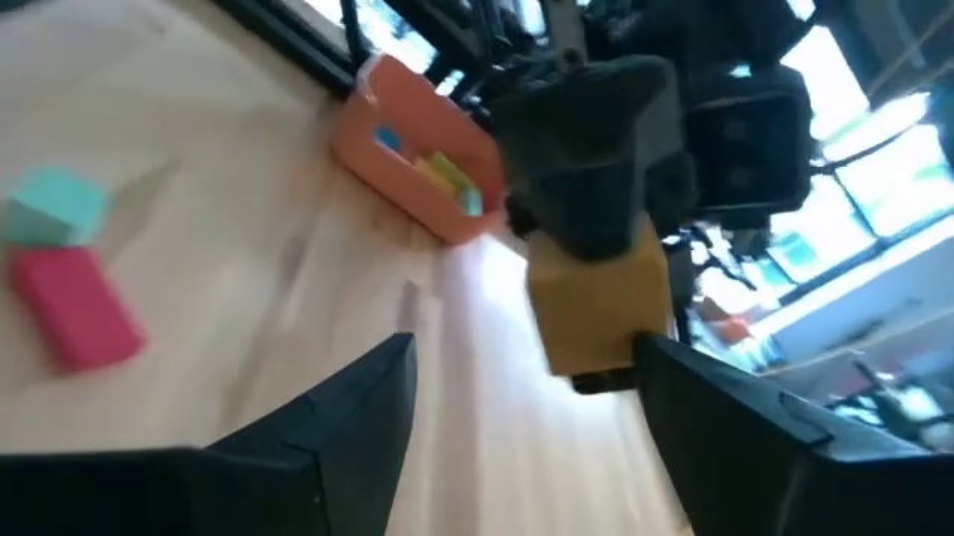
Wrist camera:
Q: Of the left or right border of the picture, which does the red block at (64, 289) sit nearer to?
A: left
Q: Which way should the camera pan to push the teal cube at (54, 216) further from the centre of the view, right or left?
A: right
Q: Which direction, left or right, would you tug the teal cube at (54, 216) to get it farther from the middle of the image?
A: left
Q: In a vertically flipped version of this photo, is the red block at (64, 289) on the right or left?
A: left
